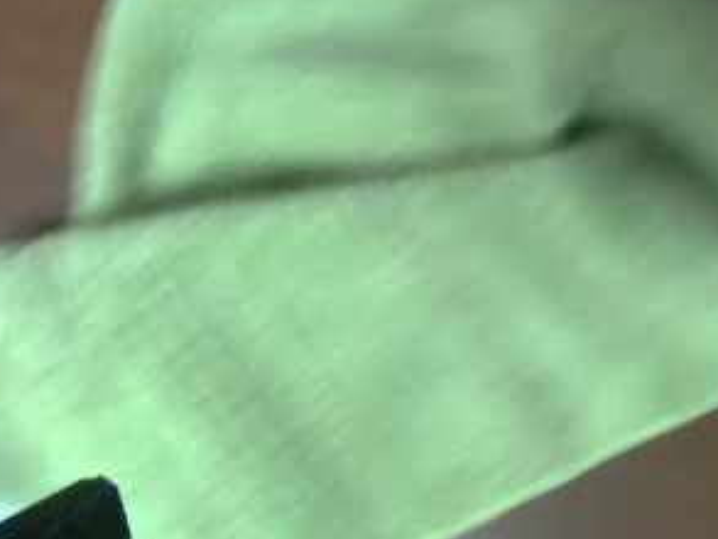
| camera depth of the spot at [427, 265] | 26cm. |
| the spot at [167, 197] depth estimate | 27cm. |
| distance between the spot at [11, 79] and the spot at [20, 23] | 2cm. |
